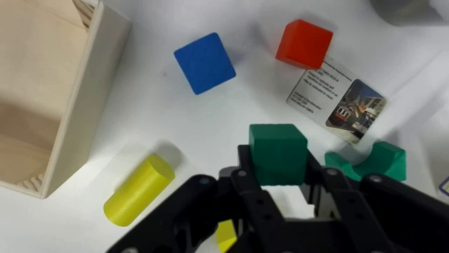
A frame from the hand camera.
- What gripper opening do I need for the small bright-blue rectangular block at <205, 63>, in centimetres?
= 2.9
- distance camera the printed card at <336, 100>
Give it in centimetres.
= 23.4
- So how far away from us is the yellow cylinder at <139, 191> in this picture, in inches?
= 8.4
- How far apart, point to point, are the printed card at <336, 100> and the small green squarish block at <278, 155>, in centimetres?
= 12.4
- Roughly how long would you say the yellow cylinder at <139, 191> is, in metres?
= 0.066
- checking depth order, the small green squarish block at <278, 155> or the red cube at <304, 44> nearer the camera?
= small green squarish block
